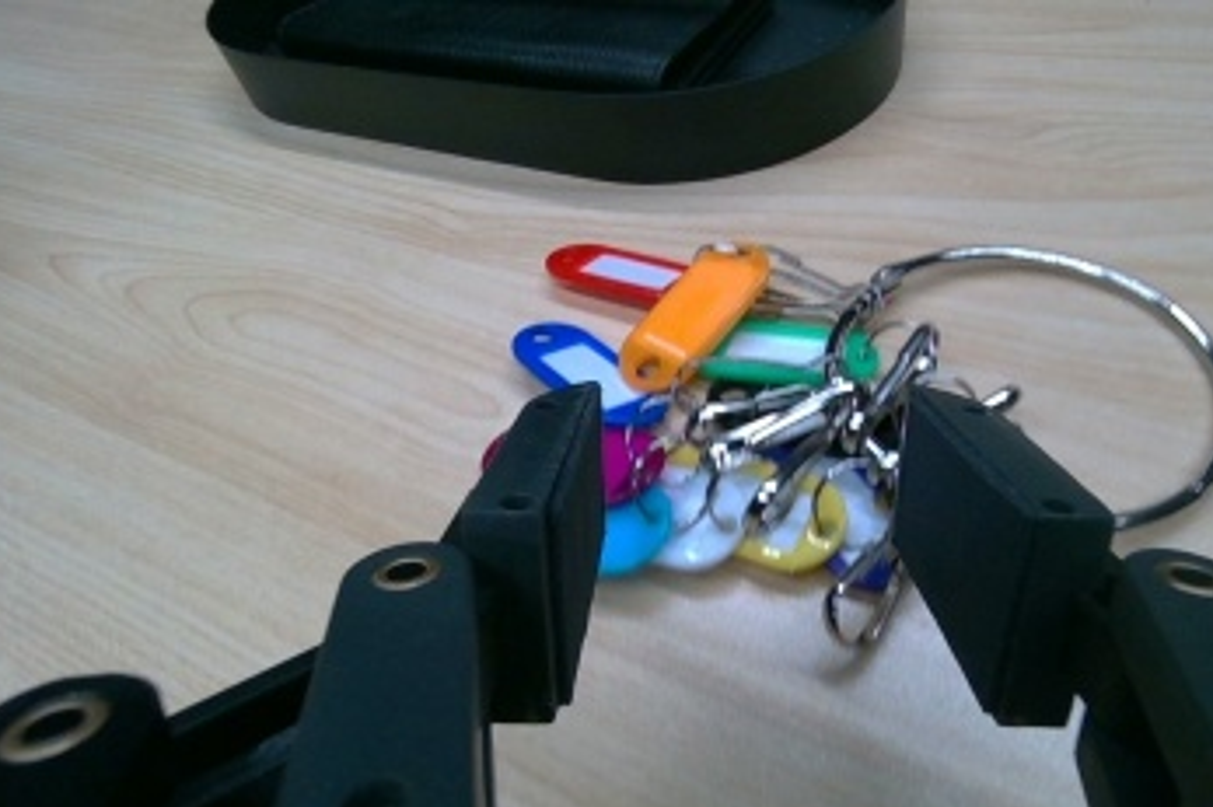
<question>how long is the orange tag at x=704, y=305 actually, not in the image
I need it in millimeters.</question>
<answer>48mm</answer>
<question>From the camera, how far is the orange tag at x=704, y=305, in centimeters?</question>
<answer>18.3cm</answer>
